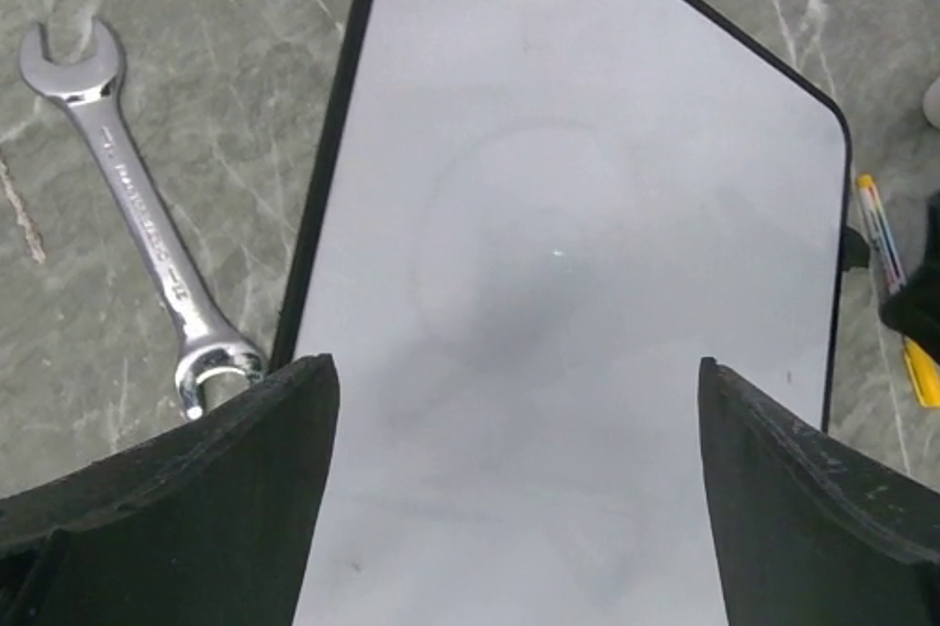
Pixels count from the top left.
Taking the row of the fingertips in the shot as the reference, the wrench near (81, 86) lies above it.
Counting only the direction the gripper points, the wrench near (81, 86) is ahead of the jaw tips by 249mm.
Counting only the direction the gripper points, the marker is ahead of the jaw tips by 179mm.
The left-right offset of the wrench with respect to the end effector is 232mm left.
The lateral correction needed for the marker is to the right.
